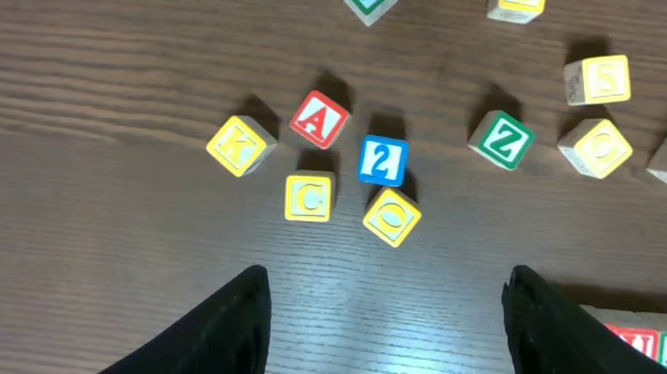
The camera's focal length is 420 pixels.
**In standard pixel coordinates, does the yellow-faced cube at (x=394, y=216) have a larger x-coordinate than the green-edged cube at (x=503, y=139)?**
no

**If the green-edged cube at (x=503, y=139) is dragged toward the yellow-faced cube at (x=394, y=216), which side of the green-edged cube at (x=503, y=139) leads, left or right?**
left

